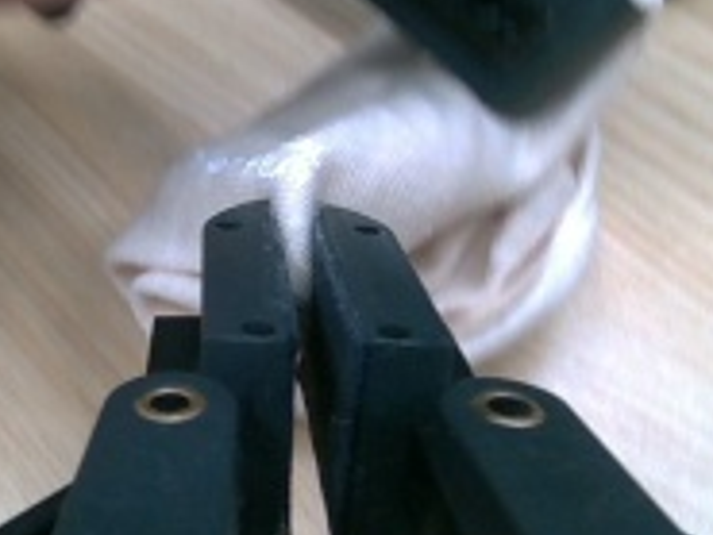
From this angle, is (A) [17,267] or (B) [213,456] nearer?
(B) [213,456]

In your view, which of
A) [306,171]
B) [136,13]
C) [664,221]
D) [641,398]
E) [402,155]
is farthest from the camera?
[136,13]

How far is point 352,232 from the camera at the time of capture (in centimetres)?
9.4

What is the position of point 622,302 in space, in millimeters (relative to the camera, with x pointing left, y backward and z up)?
(-45, -154, -6)

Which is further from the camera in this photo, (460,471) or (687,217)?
(687,217)

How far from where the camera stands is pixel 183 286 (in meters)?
0.115

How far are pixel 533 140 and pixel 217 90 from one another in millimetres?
75

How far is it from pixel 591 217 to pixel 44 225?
98 millimetres

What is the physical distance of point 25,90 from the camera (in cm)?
17.5

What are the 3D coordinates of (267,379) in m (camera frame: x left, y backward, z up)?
(0.008, -0.074, -0.010)

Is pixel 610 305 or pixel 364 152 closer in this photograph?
pixel 364 152

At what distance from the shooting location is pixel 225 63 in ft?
0.599

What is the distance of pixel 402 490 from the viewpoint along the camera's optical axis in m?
0.078

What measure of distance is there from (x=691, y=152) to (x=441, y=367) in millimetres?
118

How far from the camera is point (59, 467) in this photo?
0.131 meters

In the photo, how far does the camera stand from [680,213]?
165mm

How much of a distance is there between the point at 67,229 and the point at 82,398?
0.036 meters

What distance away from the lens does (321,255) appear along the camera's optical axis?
0.091 metres

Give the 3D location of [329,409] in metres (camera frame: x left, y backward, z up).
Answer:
(0.003, -0.080, -0.013)

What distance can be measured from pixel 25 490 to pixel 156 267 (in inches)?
1.76

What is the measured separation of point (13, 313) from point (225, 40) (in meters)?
0.080

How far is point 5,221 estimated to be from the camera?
0.156m

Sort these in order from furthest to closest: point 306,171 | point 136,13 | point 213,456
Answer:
point 136,13 > point 306,171 > point 213,456
